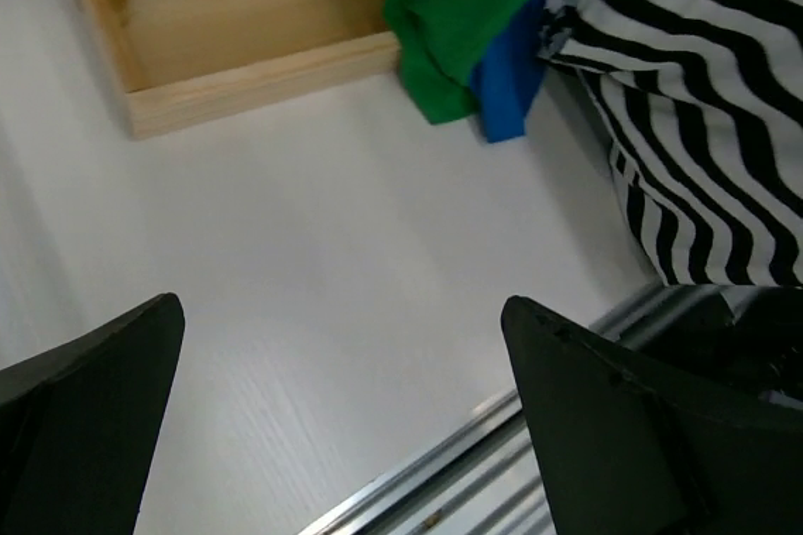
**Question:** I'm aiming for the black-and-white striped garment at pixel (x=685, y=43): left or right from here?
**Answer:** right

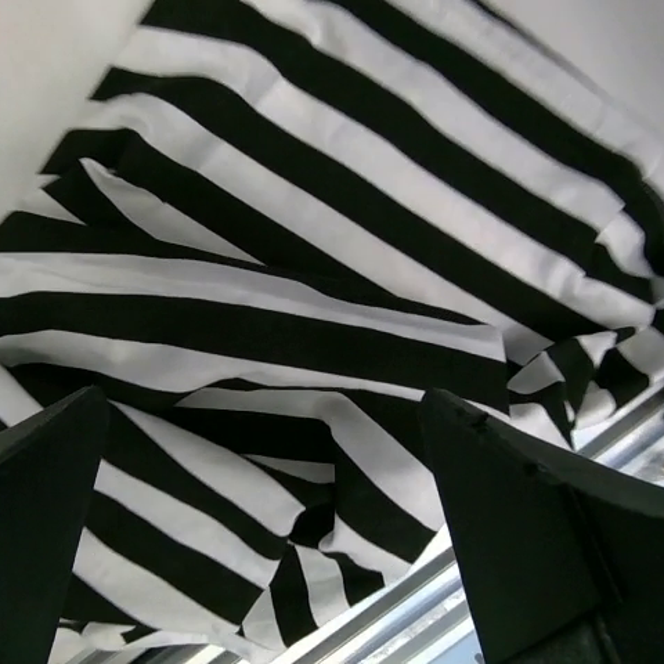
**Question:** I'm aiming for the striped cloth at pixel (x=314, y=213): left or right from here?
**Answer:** right

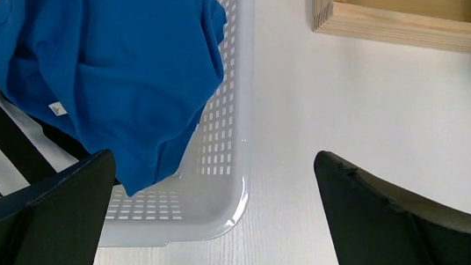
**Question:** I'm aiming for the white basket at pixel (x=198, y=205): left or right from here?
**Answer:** left

